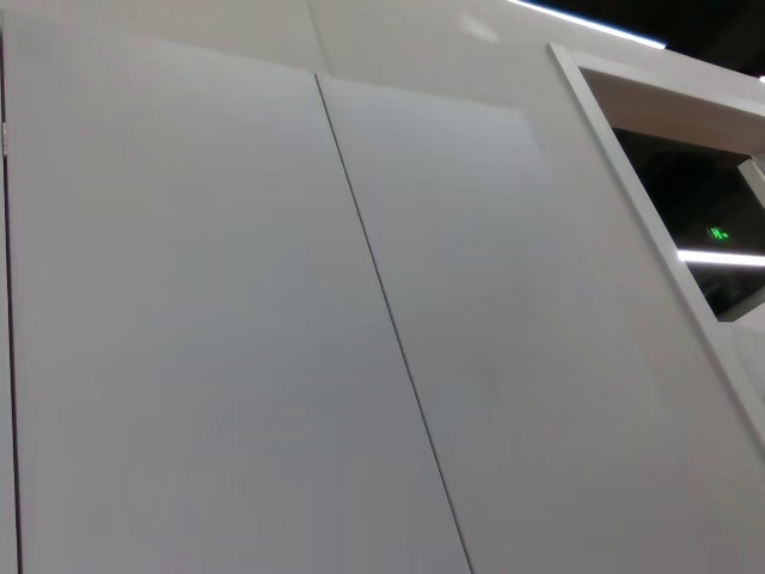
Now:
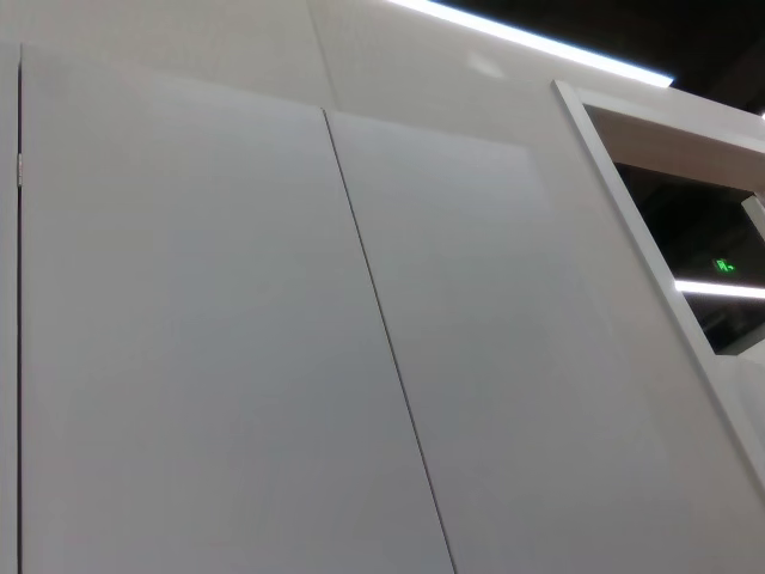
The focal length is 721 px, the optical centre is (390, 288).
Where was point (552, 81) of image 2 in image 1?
[547, 44]
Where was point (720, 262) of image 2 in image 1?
[714, 230]
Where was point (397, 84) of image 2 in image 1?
[390, 49]
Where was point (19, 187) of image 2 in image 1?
[5, 157]
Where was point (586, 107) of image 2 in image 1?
[582, 70]
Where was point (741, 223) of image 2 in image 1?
[738, 188]
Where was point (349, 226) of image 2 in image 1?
[345, 196]
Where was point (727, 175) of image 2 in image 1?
[725, 138]
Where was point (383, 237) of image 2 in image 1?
[380, 206]
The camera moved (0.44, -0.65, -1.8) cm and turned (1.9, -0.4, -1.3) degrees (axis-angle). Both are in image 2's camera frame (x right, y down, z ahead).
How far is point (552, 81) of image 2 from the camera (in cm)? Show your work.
Same point in image 1: (547, 44)
Lens distortion: small
Without the rotation = (547, 44) rotated by (-1.9, 0.4, 1.3) degrees = (556, 74)
Shift in y = 74 - 81 = -7 px, too small to triangulate
Estimated depth ≈ 145.6 cm
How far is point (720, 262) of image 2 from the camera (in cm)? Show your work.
Same point in image 1: (714, 230)
Lens distortion: small
Without the rotation = (714, 230) rotated by (-1.9, 0.4, 1.3) degrees = (720, 261)
Shift in y = 261 - 262 = -1 px, too small to triangulate
Estimated depth ≈ 510.2 cm
